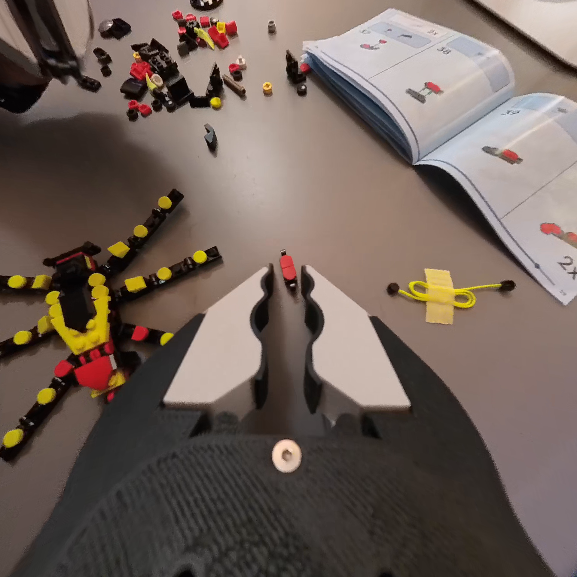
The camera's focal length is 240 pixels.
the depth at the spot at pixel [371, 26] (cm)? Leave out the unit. 20.6
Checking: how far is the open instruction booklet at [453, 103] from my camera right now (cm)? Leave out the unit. 17.0
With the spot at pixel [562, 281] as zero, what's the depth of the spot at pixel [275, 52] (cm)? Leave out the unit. 6.1
